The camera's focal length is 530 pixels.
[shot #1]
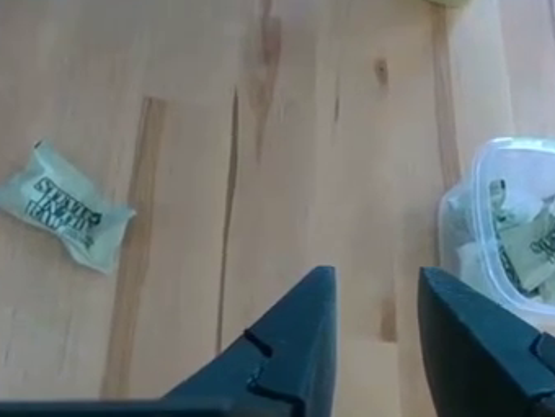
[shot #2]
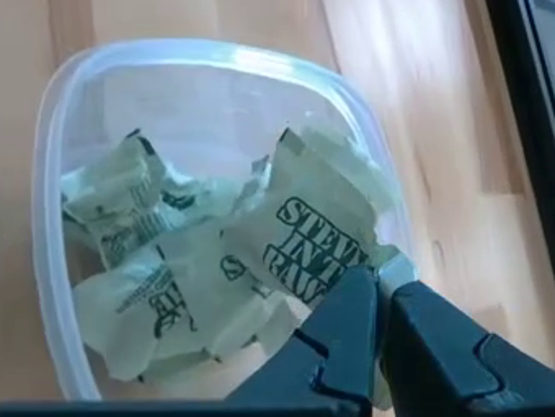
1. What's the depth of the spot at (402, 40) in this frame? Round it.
Approximately 25 cm.
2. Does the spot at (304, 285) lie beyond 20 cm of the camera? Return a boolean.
False
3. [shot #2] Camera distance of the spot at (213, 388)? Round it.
Approximately 15 cm.
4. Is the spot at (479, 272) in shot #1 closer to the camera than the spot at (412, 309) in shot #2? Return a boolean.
False
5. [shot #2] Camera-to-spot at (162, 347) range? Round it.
Approximately 13 cm.
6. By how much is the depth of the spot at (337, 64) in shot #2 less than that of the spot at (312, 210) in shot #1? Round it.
5 cm.
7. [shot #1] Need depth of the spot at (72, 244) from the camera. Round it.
Approximately 23 cm.
